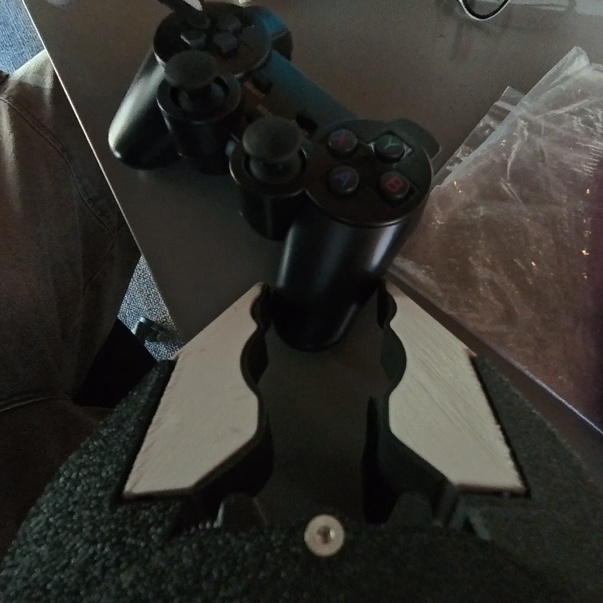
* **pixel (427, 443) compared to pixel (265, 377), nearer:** Pixel (427, 443)
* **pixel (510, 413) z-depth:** 0.071 metres
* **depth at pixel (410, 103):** 0.187 metres
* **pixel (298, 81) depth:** 0.140 metres
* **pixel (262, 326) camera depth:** 0.127 metres
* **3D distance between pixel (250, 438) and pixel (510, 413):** 0.058 metres
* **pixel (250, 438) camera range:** 0.070 metres
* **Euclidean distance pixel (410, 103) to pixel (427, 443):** 0.186 metres
